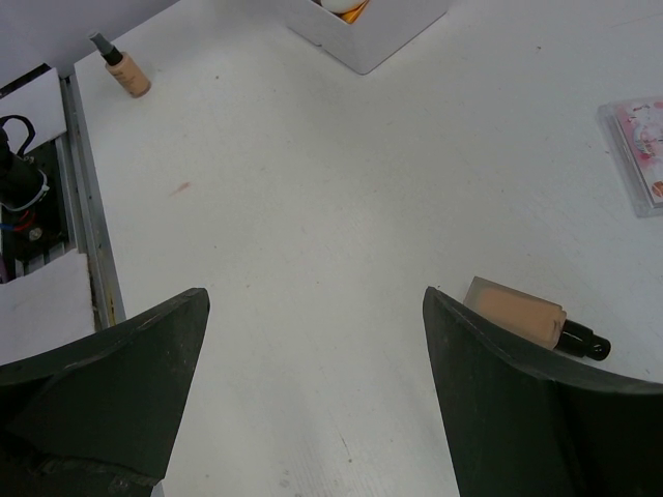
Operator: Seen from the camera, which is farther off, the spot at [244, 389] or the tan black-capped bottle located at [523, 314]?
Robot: The spot at [244, 389]
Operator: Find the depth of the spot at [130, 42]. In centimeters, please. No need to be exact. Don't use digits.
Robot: Sixty-eight centimetres
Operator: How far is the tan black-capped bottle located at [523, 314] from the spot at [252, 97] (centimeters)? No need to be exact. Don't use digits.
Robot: Forty-two centimetres
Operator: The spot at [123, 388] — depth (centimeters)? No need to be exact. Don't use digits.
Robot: Nine centimetres
